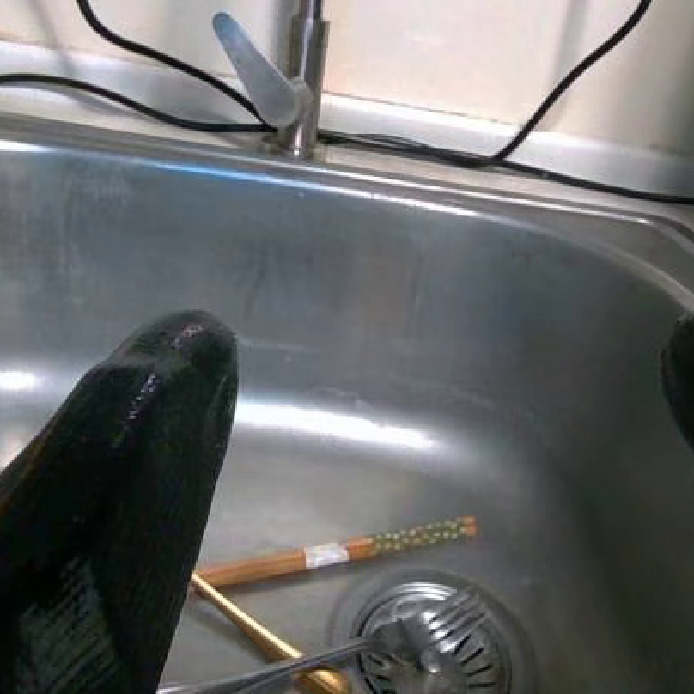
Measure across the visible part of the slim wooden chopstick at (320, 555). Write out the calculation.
True size ≈ 15.5 cm
Opposite edges: (203, 578), (476, 526)
Apparent size = √((476 - 203)² + (578 - 526)²) = 278 px
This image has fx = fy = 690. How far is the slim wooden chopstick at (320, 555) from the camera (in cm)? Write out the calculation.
Distance = focal length × true size / apparent size = 690 × 15.5 / 278 = 38.5 cm
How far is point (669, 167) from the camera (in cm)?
53.1
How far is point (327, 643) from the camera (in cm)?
33.3
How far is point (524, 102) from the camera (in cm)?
52.5
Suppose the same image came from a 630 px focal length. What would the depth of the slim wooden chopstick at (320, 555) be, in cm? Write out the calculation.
Distance = focal length × true size / apparent size = 630 × 15.5 / 278 = 35.1 cm
